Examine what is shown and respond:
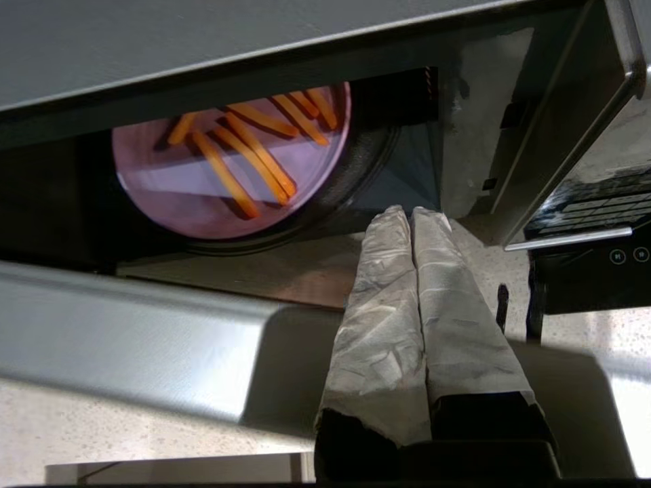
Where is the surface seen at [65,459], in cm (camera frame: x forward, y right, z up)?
(44.7, -25.0, -21.0)

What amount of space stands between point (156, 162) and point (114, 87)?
26.1 cm

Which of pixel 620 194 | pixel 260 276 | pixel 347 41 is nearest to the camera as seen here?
pixel 347 41

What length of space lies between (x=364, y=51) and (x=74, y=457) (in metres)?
0.483

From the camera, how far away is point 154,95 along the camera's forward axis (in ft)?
0.469

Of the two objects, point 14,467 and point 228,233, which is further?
point 14,467

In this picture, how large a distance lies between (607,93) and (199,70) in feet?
0.392

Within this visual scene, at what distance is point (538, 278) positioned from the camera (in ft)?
1.186

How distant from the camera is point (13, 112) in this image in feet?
0.483

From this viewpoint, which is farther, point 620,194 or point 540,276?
point 540,276

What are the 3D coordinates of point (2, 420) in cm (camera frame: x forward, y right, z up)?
(47.3, -32.4, -17.9)

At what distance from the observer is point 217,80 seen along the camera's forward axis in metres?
0.137

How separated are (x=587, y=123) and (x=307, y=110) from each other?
24.2 cm

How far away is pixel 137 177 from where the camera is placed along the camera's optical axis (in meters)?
0.381

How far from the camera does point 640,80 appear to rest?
4.34 inches

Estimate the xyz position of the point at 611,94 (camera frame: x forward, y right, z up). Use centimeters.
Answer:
(12.0, 8.2, 4.3)

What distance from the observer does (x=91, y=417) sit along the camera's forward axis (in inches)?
17.62

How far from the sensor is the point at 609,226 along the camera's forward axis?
299 mm

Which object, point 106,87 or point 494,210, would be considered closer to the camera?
point 106,87

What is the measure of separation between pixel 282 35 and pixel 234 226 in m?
0.240

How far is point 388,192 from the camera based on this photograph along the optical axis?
1.136 feet

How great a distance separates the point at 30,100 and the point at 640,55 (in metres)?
0.177

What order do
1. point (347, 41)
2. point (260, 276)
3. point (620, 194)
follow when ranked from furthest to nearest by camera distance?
point (260, 276) → point (620, 194) → point (347, 41)
